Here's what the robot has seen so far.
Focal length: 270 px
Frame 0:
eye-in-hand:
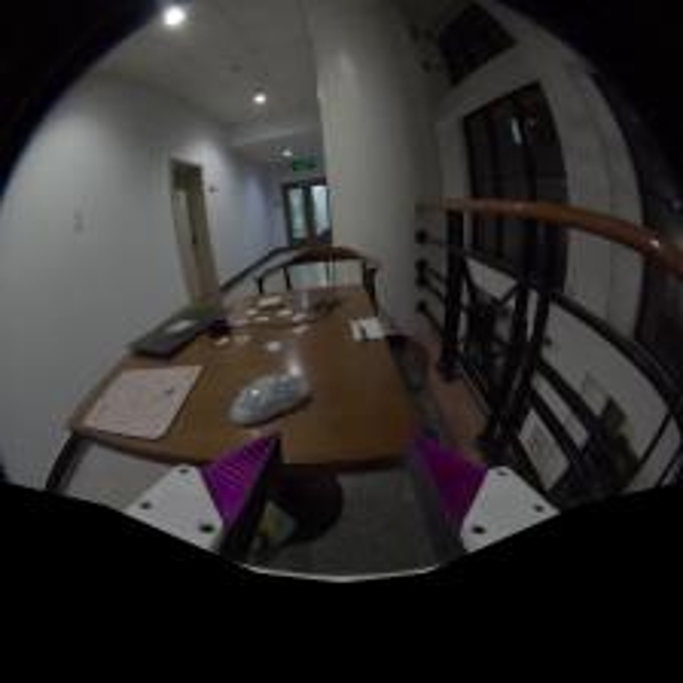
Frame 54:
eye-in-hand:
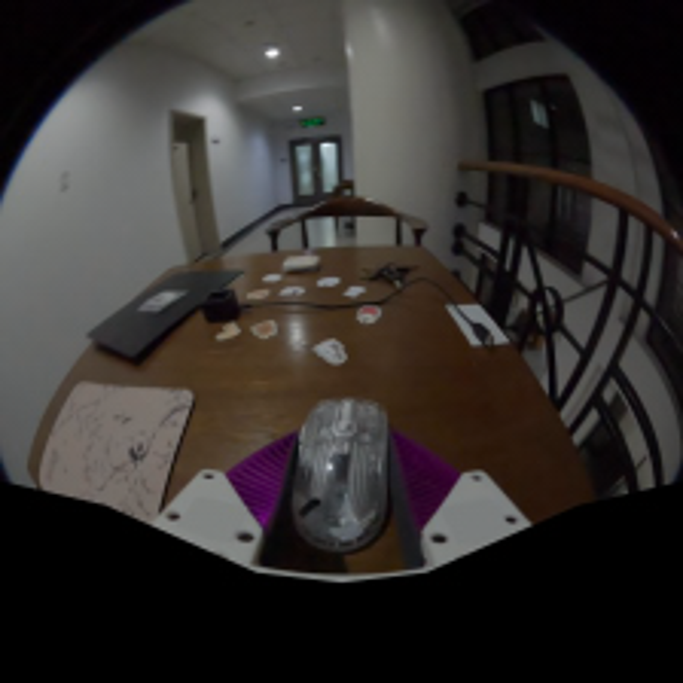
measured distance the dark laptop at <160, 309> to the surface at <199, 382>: 237 millimetres
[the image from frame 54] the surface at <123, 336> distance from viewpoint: 328 millimetres
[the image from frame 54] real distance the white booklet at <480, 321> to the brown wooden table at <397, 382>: 177 millimetres
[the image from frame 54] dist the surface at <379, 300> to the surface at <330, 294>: 81 millimetres
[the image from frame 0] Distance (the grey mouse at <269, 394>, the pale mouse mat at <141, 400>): 282 millimetres
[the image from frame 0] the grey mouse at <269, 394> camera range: 373 millimetres
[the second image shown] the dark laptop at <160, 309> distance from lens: 396 millimetres
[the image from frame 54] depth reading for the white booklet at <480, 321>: 343 millimetres
